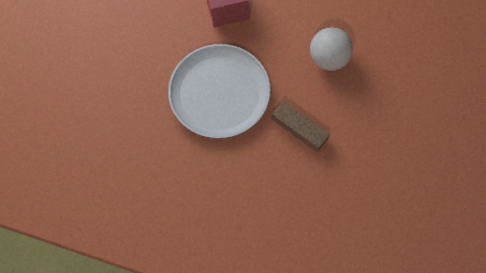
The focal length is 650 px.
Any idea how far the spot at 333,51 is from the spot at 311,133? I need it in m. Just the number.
0.108
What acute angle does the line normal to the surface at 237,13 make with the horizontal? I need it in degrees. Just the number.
0
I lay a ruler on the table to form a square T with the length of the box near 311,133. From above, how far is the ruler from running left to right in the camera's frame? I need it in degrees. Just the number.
47
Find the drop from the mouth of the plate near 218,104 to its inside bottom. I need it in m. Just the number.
0.010
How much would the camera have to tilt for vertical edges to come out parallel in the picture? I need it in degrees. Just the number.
71
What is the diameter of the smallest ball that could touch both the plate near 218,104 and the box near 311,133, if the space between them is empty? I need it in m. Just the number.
0.011
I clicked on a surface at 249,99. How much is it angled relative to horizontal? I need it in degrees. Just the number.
0
